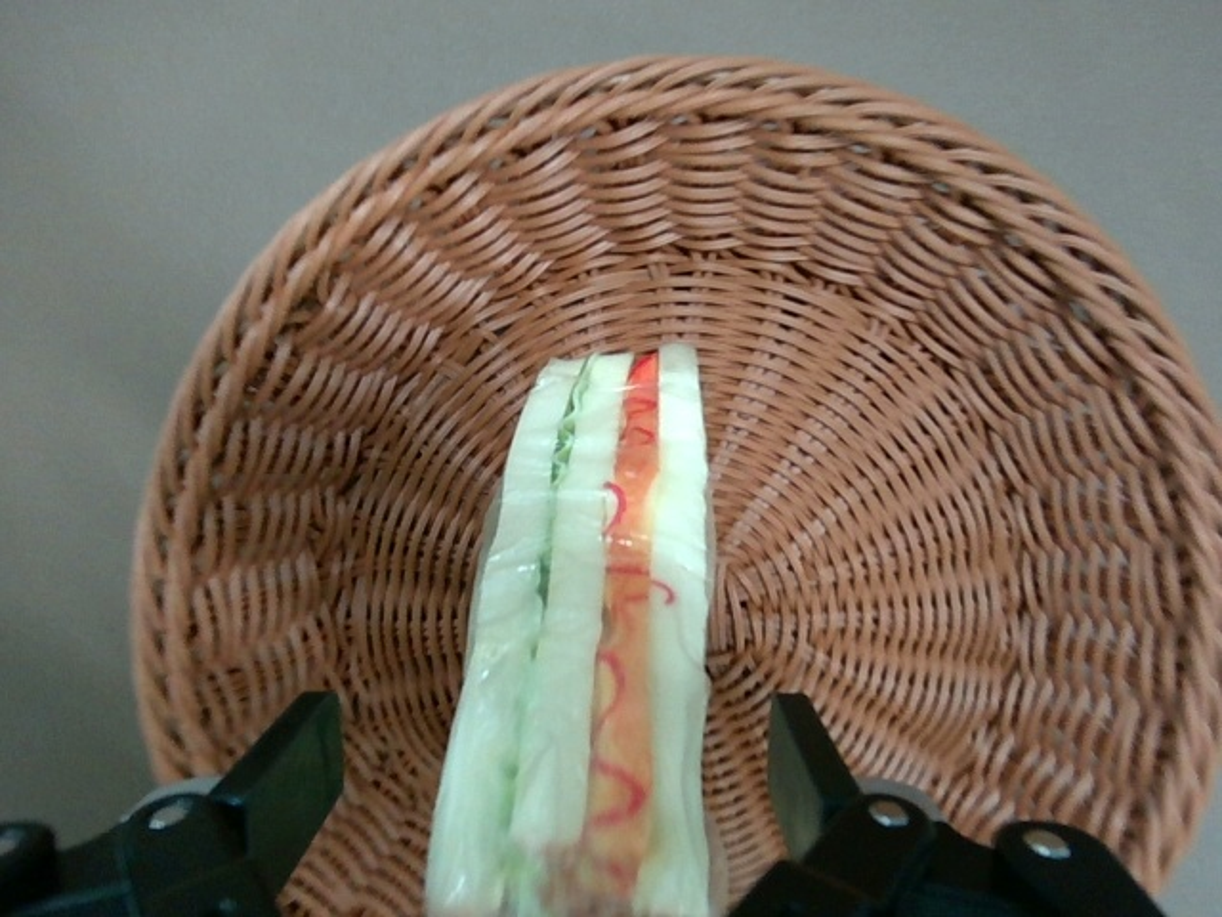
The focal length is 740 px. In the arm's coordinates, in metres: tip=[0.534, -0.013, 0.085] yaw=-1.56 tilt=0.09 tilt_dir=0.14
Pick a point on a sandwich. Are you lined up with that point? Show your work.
Sandwich: pixel (594, 652)
Spot straight below the gripper: (561, 705)
Error right in the image: about 0.008 m
Error up in the image: about 0.018 m
Image right, in the arm's axes = (cos(yaw), sin(yaw)) = (cos(-1.56), sin(-1.56)) = (0.011, -1.000)
Image up, in the arm's axes = (-sin(yaw), cos(yaw)) = (1.000, 0.011)
Move = error right * image right + error up * image up = 0.008 * (0.011, -1.000) + 0.018 * (1.000, 0.011) = (0.018, -0.008) m
Target = tip + move = (0.534, -0.013) + (0.018, -0.008) = (0.552, -0.021) m
Length of the move = sqrt(0.018^2 + (-0.008)^2) = 0.01970 m
Lined up (within 0.02 m)? 0.01970 < 0.02, so yes
